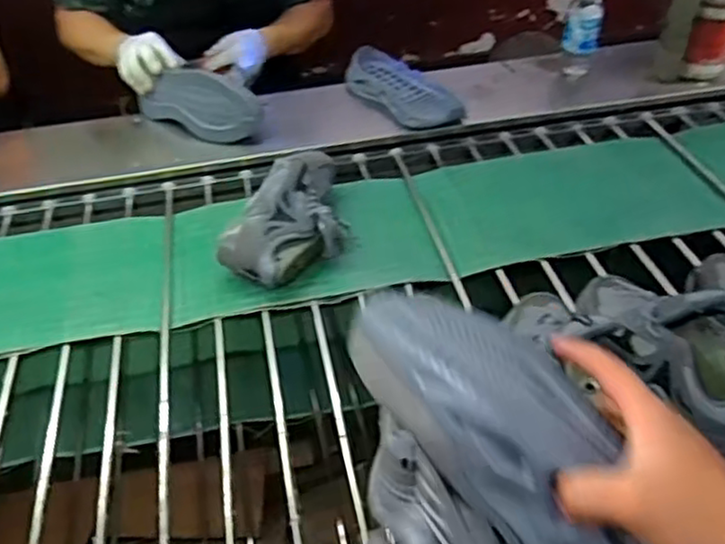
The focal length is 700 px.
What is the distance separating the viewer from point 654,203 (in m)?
1.211

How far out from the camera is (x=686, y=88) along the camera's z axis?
144.8cm

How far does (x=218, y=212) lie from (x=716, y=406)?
78.1cm

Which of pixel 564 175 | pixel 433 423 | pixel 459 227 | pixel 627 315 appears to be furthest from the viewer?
pixel 564 175

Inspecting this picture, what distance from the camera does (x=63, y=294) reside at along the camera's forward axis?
1.024 m

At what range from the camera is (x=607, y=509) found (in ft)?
1.181

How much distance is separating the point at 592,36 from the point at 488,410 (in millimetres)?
1186

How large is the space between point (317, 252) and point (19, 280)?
18.36 inches

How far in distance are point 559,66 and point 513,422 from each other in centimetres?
125.9

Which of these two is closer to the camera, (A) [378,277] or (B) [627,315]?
(B) [627,315]

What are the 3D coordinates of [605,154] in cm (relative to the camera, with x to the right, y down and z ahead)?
(44.9, -21.8, 132.6)

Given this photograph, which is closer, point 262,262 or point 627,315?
point 627,315

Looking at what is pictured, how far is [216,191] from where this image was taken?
1221mm

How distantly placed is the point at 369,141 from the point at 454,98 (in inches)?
7.06

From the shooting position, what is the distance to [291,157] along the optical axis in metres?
1.089

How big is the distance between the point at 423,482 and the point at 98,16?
1332mm

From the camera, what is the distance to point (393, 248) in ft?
3.539

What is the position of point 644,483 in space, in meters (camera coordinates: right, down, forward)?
(0.146, 0.110, 0.368)

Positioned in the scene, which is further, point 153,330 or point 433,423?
point 153,330

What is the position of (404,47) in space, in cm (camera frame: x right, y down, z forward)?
(16.4, -89.5, 281.3)

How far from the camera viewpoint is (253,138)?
1266 millimetres

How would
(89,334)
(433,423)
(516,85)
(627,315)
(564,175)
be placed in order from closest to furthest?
(433,423) < (627,315) < (89,334) < (564,175) < (516,85)

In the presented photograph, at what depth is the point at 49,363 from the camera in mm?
923
